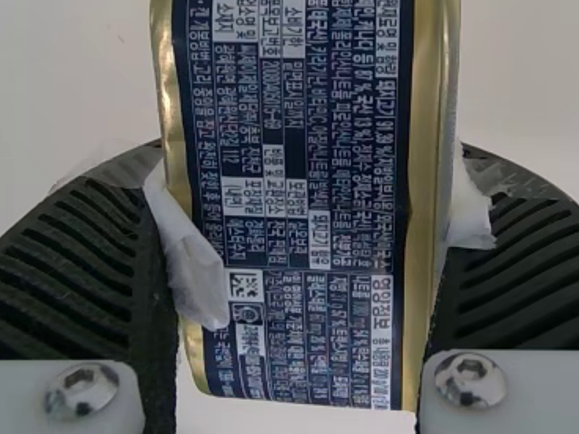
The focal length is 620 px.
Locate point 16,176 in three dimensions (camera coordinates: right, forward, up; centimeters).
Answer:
(-10.8, 25.9, 1.7)

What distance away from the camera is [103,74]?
0.246 meters

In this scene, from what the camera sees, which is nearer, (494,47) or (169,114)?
(169,114)

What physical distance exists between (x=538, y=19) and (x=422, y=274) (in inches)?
7.04

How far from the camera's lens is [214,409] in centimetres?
28.7

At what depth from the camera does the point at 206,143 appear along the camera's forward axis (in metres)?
0.101

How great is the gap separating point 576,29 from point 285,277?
0.639 feet

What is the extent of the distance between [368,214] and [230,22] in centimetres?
3.7

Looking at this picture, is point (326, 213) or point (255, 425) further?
point (255, 425)

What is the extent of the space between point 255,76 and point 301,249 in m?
0.030

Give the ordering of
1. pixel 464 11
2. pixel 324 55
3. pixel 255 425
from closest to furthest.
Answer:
pixel 324 55 < pixel 464 11 < pixel 255 425

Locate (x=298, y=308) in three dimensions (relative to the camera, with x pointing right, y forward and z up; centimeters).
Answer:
(0.2, 10.9, -1.6)

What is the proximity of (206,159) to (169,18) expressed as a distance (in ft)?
0.075

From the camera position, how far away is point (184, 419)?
0.949ft

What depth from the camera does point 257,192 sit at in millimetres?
103

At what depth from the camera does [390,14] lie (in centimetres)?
8.8

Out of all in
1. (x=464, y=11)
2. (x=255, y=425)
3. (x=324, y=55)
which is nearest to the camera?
(x=324, y=55)

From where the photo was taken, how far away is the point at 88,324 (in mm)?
84

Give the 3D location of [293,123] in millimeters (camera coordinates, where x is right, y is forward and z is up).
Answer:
(1, 97, 15)

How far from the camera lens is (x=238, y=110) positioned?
0.098 meters

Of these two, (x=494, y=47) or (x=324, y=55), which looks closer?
(x=324, y=55)

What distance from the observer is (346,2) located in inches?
3.52

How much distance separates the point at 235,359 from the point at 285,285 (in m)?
0.018
